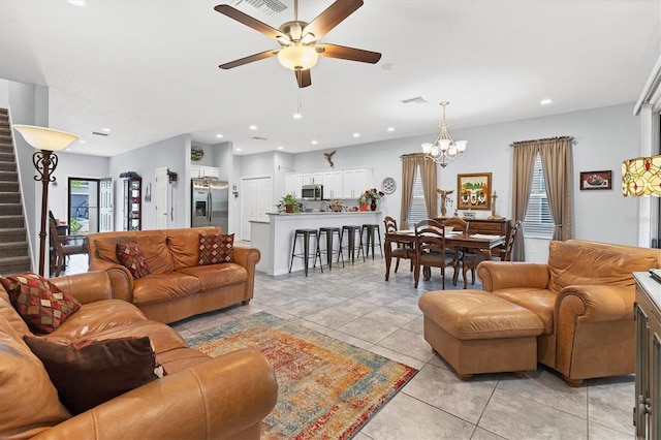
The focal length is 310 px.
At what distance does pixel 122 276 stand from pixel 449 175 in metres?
6.17

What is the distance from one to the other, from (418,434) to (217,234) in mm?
3045

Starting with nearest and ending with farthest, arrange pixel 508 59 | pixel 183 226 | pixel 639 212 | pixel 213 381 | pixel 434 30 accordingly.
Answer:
pixel 213 381, pixel 434 30, pixel 508 59, pixel 639 212, pixel 183 226

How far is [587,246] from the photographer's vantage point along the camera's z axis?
8.48 ft

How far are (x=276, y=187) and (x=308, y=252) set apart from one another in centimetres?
426

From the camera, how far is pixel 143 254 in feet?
10.8

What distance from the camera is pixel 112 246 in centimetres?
313

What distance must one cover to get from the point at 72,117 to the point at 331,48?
6034 mm

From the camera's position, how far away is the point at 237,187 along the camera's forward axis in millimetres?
10141

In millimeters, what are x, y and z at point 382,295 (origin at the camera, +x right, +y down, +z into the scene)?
(695, 1011, 4176)

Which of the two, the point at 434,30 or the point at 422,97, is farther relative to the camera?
the point at 422,97

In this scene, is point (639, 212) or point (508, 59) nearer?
point (508, 59)

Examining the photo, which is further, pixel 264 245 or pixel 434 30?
pixel 264 245

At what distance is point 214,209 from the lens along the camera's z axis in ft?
26.8

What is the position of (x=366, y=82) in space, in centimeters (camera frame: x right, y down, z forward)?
(47, -183, 416)

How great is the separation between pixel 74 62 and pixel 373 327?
453 centimetres

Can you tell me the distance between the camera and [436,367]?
7.73ft

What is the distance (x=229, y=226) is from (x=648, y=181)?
834 cm

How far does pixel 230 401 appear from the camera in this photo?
1050 mm

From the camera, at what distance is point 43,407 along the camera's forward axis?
86 centimetres

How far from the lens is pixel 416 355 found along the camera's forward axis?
2.53 metres

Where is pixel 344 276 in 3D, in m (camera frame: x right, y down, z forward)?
(0.24, 0.96, 5.34)

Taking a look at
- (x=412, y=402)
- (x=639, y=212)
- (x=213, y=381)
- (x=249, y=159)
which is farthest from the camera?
(x=249, y=159)
